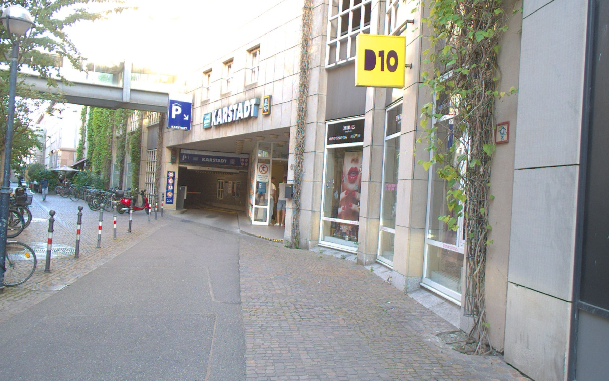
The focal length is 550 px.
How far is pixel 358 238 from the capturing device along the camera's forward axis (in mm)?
13531

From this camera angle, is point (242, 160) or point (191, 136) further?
point (242, 160)

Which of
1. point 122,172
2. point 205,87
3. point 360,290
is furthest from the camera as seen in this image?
point 122,172

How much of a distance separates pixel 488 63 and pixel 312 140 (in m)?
9.09

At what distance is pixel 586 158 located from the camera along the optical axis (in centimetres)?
418

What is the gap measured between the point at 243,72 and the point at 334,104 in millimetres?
6136

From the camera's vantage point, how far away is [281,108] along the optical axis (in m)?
16.4

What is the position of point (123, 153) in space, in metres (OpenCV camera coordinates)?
(-12.40, -2.44, 37.43)

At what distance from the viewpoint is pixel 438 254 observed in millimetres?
8743

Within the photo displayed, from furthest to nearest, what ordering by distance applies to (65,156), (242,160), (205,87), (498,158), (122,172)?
(65,156), (122,172), (242,160), (205,87), (498,158)

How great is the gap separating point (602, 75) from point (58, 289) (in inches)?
307

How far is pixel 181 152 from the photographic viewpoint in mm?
28304

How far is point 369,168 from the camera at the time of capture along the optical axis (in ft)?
38.9

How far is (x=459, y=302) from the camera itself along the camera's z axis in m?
7.29

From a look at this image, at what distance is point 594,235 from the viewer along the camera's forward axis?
4.07 metres

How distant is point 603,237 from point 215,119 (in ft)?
60.1

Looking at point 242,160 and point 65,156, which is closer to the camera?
point 242,160

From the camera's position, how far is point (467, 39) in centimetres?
571

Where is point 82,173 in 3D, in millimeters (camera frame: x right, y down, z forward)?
(-20348, -1526, 50243)

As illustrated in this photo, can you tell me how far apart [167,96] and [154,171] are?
733 centimetres

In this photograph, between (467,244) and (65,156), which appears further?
(65,156)

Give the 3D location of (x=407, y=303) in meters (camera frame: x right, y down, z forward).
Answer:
(1.46, 1.53, 7.77)

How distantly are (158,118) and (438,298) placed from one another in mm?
25652
